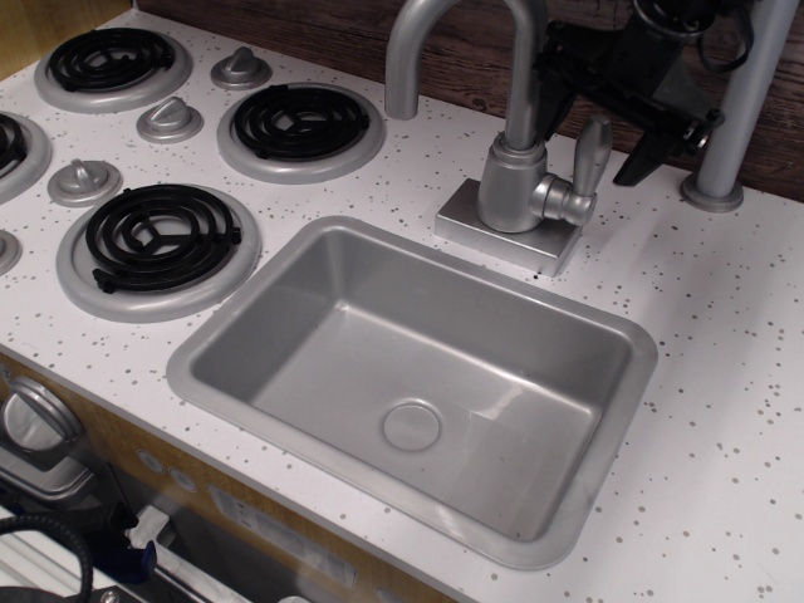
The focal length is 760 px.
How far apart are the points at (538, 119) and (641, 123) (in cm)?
5.9
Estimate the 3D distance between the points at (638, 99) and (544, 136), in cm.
5.9
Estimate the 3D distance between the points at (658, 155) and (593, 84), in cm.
5.2
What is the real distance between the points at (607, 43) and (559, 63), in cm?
2.6
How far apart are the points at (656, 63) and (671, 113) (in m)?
0.047
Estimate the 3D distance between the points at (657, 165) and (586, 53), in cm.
7.3
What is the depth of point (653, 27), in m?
0.350
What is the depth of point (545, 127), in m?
0.446
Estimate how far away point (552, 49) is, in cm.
41.4
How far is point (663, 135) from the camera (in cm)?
40.3
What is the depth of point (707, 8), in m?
0.347
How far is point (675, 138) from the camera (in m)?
0.402
